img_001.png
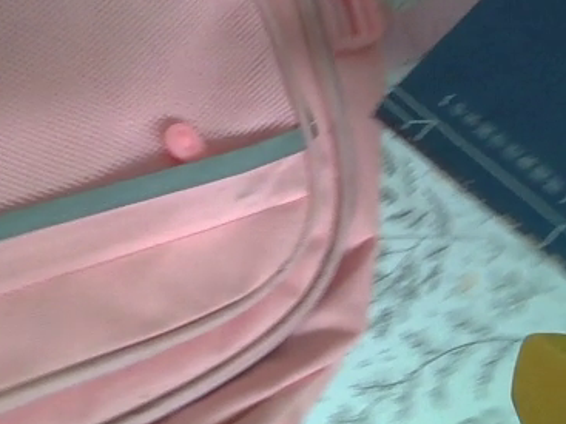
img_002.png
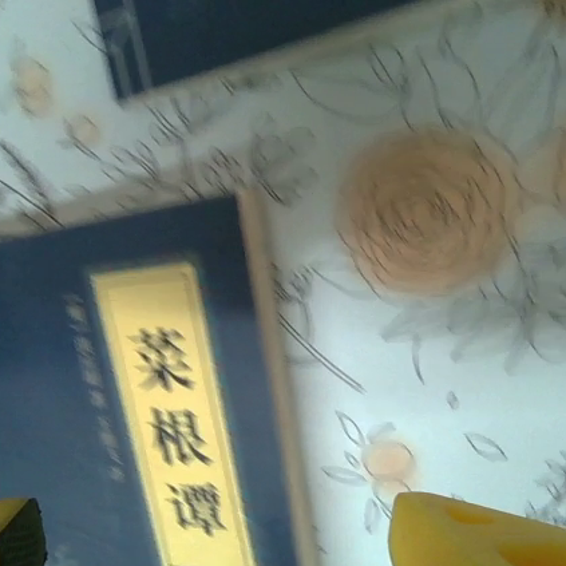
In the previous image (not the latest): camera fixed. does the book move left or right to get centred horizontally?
left
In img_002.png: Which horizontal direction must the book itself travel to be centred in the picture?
right
